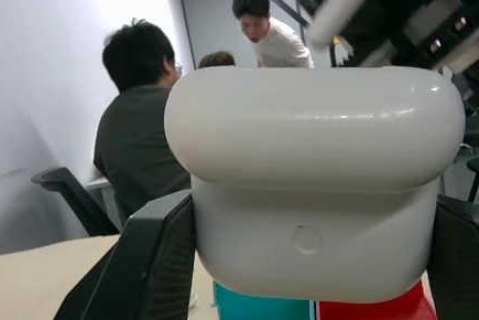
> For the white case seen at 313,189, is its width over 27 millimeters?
yes
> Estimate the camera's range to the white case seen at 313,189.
roughly 80 millimeters
